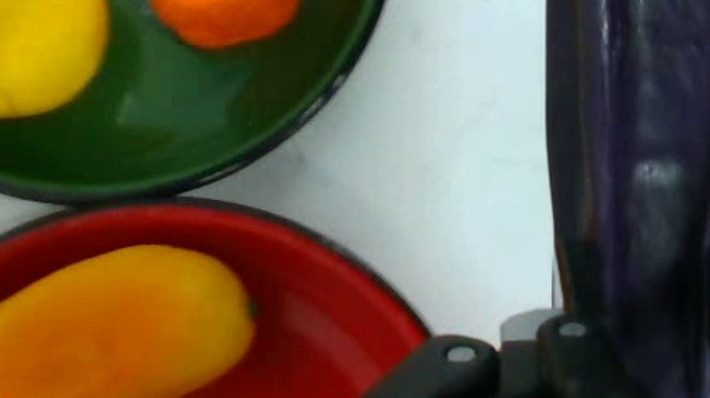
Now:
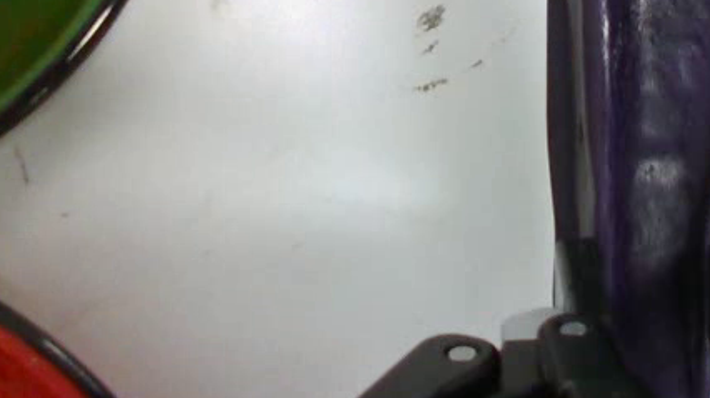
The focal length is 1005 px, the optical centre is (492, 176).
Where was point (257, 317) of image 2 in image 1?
[463, 240]
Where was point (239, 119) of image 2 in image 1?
[438, 109]
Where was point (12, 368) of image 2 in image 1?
[327, 273]
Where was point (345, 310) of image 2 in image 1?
[521, 232]
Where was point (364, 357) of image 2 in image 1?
[536, 262]
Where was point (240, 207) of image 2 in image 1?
[445, 168]
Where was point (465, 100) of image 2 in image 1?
hidden
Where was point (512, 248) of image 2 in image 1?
hidden
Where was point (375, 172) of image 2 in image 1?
[532, 138]
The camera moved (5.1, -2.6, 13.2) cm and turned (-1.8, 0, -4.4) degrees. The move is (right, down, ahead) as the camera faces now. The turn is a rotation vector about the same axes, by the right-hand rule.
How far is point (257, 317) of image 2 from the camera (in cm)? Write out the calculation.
Same point in image 1: (463, 240)
Lens distortion: small
With the camera's turn undone = (463, 240) rotated by (1.8, 0, 4.4) degrees = (459, 206)
Shift in x = 459 − 257 = 202 px
Pixels from centre = 459 − 492 = -33 px
Depth = (focal length × move right − pixels from centre × move ahead) ÷ shift = (1005 × 5.1 − (-33) × 13.2) ÷ 202 = (5125.5 − (-435.6)) ÷ 202 = 5561.1 ÷ 202 = 27.5 cm
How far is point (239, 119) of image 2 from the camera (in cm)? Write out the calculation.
Same point in image 1: (438, 109)
Lens distortion: small
With the camera's turn undone = (438, 109) rotated by (1.8, 0, 4.4) degrees = (444, 73)
Shift in x = 444 − 239 = 205 px
Pixels from centre = 444 − 492 = -48 px
Depth = (focal length × move right − pixels from centre × move ahead) ÷ shift = (1005 × 5.1 − (-48) × 13.2) ÷ 205 = (5125.5 − (-633.6)) ÷ 205 = 5759.1 ÷ 205 = 28.1 cm
